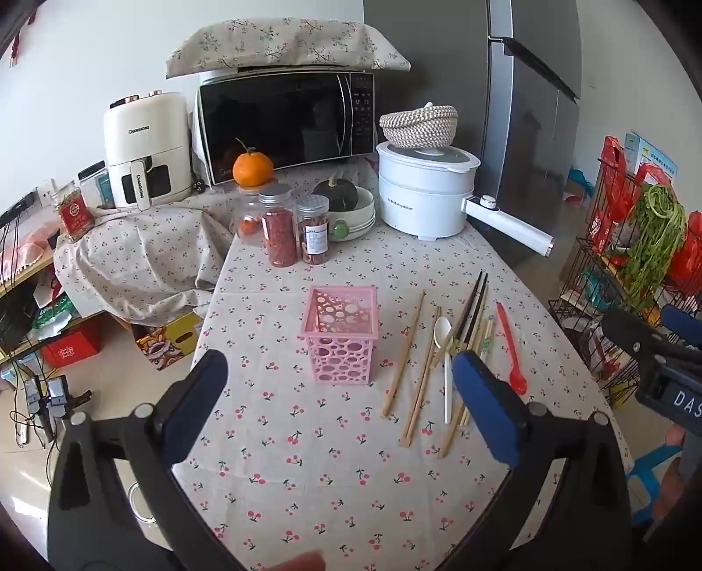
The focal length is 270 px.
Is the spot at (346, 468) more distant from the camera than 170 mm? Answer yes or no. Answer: Yes
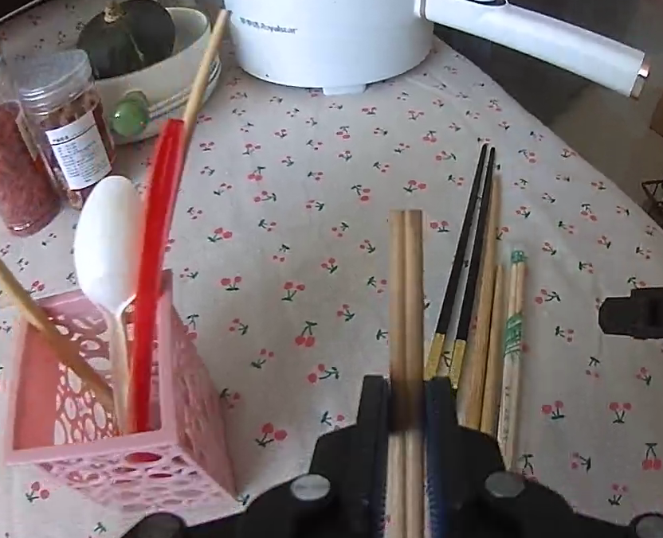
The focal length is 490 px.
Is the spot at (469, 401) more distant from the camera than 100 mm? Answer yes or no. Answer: Yes
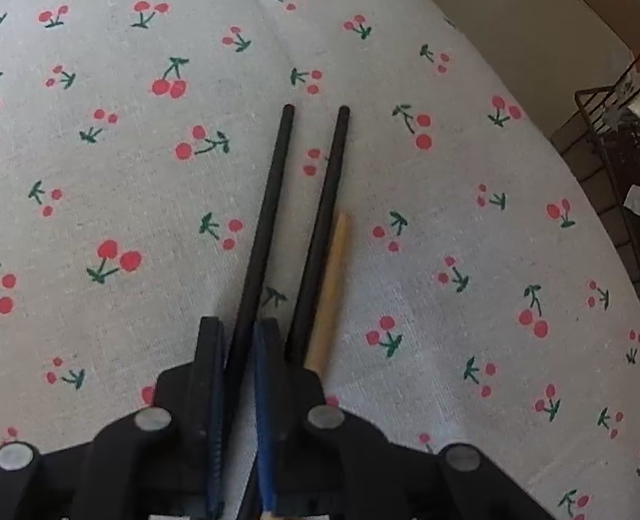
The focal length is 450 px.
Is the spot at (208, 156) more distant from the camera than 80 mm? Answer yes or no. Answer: Yes
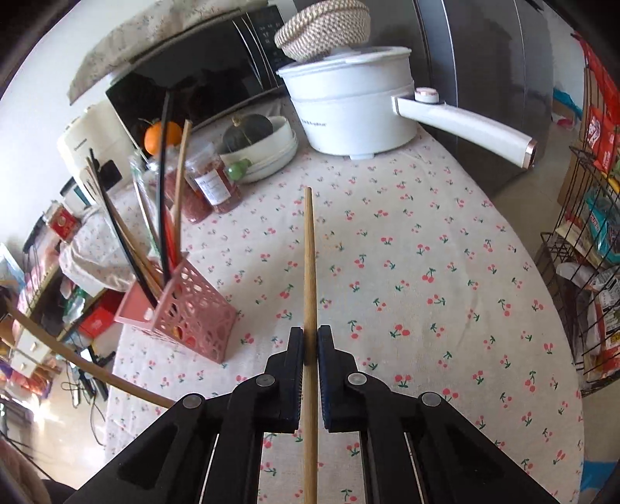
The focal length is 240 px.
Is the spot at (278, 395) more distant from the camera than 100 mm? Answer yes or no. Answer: No
